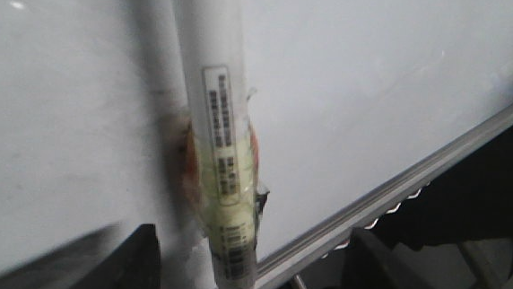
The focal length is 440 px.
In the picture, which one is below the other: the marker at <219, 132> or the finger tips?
the finger tips
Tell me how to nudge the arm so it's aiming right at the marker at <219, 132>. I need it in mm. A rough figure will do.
left 9 millimeters and up 34 millimeters
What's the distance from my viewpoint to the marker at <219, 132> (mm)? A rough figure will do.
108 millimeters
